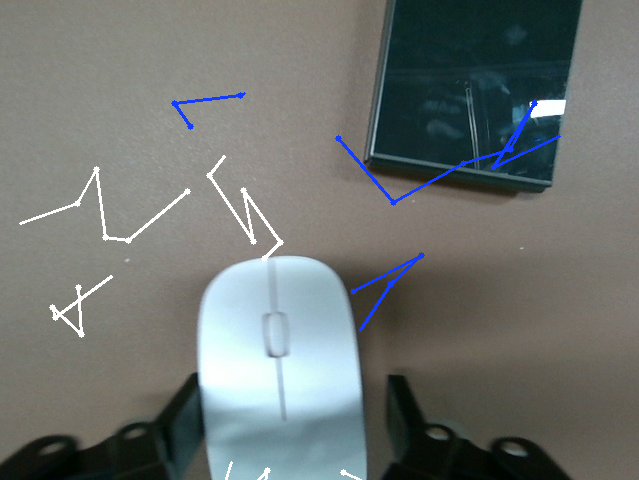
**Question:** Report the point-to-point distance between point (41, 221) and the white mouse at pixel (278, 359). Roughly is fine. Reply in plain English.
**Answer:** I get 11 cm.

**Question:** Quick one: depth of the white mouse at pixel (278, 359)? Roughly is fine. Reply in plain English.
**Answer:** Roughly 14 cm from the viewpoint.

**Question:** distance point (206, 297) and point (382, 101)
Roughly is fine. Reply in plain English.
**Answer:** Estimated: 10 cm.

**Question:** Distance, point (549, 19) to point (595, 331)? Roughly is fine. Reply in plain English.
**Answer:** About 13 cm apart.

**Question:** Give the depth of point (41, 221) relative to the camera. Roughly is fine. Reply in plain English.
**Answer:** It's 15 cm away.

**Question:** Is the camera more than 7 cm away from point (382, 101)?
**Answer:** Yes.

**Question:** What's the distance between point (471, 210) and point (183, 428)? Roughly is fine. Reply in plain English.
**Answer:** About 13 cm, straight-line.

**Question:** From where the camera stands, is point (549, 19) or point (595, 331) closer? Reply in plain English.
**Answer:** Point (549, 19), by the look of it.

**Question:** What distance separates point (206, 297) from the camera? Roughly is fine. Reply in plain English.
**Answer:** It's 14 cm away.

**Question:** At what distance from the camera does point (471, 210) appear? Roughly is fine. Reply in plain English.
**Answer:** The camera is 16 cm from point (471, 210).

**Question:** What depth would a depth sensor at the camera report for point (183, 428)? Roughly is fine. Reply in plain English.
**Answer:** Roughly 13 cm.

